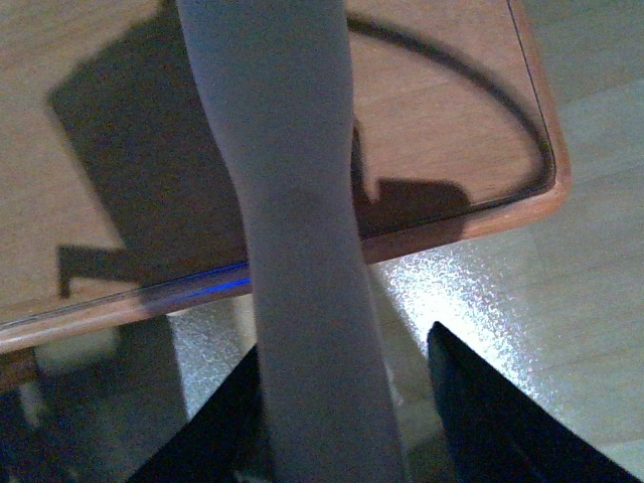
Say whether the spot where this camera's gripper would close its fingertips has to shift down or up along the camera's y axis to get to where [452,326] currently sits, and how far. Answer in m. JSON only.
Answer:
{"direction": "down", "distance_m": 0.096}

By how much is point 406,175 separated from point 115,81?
12.2 cm

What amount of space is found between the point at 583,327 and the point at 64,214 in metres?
0.634

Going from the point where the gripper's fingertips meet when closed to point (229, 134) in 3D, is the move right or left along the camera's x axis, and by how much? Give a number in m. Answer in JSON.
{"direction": "left", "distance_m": 0.028}

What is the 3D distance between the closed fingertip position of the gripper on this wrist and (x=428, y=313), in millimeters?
525

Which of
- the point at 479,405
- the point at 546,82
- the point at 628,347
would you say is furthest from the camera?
the point at 628,347

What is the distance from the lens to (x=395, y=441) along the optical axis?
72 mm

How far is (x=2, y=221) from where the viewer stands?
0.163 meters

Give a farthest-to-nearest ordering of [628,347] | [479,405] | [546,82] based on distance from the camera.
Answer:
[628,347] → [546,82] → [479,405]

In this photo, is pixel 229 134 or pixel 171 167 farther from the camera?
pixel 171 167

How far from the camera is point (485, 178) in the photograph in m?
0.139

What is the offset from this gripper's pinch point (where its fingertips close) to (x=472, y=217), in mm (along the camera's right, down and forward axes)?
(45, -32, 39)

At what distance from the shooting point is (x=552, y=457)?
0.060 meters

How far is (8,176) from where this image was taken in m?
0.164

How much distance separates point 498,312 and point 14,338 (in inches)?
22.49

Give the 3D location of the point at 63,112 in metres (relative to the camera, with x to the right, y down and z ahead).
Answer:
(-0.106, -0.055, 0.162)

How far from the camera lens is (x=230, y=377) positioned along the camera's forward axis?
0.252 feet

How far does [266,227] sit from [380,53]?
0.321 ft

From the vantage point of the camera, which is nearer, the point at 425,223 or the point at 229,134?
the point at 229,134

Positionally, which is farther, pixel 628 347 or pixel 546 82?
pixel 628 347

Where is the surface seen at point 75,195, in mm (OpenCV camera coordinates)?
(-99, -20, 160)

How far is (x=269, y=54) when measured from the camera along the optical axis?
8.5 cm

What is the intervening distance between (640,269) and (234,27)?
0.668 m

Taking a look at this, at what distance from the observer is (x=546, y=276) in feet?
1.883

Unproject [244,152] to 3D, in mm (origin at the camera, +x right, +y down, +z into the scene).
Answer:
(-17, -20, 86)

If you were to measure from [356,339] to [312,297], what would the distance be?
11mm

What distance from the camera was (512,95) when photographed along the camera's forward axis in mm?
138
